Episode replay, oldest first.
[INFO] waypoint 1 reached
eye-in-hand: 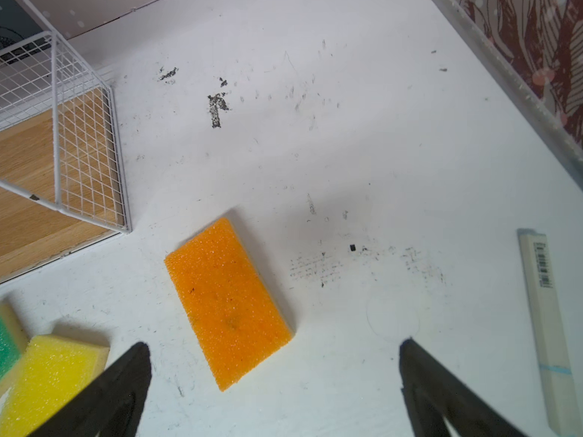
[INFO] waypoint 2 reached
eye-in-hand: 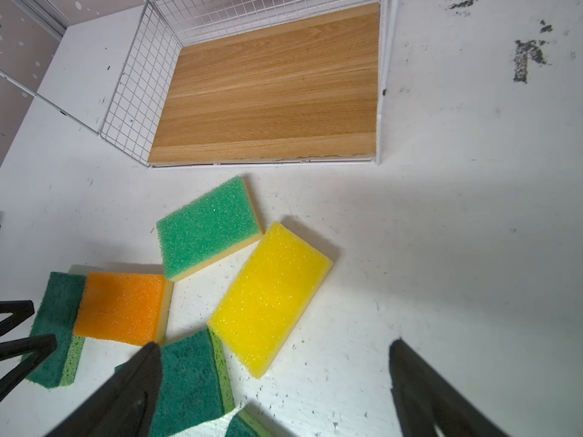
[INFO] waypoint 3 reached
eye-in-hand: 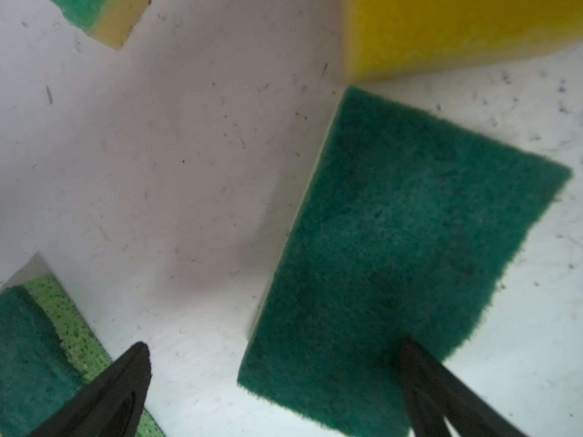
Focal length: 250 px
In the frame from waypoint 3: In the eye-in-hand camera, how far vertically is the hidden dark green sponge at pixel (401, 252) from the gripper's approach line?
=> up: 37 mm
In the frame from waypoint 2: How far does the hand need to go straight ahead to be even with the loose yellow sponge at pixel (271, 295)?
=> approximately 110 mm
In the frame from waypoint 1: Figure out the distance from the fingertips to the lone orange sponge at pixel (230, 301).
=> approximately 128 mm
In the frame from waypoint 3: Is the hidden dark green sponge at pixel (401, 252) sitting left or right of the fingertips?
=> right
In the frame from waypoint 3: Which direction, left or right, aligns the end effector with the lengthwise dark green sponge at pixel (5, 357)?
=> left
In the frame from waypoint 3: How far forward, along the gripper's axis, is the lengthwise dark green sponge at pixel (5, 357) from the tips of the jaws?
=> approximately 26 mm
